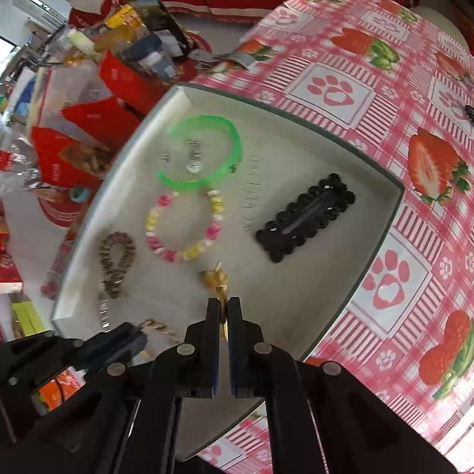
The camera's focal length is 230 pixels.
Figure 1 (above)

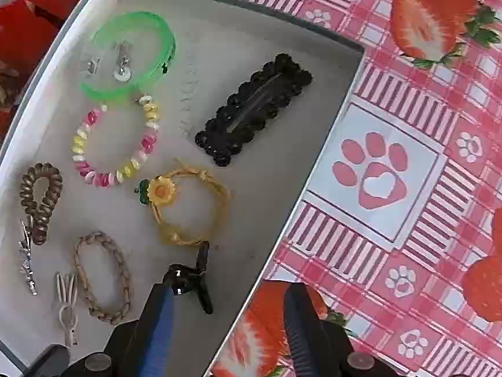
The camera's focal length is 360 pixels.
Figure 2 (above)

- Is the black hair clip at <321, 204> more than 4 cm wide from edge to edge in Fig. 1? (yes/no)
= no
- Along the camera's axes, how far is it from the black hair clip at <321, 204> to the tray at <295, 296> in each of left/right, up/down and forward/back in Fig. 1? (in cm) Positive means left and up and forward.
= (1.8, -6.7, 0.7)
